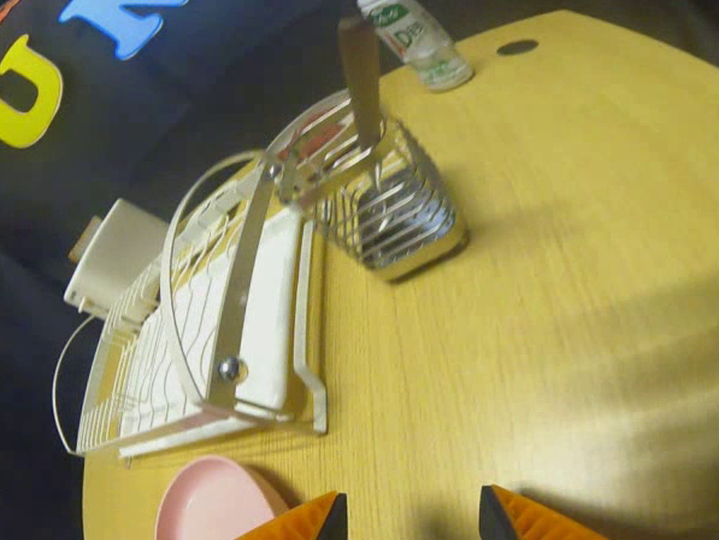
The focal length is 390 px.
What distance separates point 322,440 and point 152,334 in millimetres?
410

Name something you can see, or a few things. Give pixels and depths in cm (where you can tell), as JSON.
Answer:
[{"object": "white box", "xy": [112, 252], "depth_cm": 59.5}, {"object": "wooden table", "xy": [617, 288], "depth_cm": 15.9}, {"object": "pink plate", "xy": [207, 509], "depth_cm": 24.8}, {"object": "wire basket", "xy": [393, 212]}, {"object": "white dish rack", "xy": [218, 321], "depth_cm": 21.1}, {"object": "plastic bottle", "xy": [412, 34]}]

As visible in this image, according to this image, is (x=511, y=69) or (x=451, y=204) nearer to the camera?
(x=451, y=204)

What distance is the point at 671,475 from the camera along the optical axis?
93mm

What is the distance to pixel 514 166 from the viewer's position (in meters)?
0.260

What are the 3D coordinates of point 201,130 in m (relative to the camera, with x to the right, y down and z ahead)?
(-0.307, -0.319, 0.680)

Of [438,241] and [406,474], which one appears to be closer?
[406,474]

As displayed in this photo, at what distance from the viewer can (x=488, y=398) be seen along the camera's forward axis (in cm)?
16.9

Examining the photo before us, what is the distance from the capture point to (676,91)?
8.04 inches

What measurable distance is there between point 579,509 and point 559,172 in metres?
0.223

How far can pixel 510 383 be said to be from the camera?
0.166m

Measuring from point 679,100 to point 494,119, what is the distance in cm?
16.5

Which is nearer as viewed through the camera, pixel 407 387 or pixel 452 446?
pixel 452 446

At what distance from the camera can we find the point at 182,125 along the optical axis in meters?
0.667

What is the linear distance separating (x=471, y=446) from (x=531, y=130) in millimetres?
265

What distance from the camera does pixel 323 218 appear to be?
227mm

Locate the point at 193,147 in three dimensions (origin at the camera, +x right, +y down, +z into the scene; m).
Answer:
(-0.333, -0.291, 0.709)

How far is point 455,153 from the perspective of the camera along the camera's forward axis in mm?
316
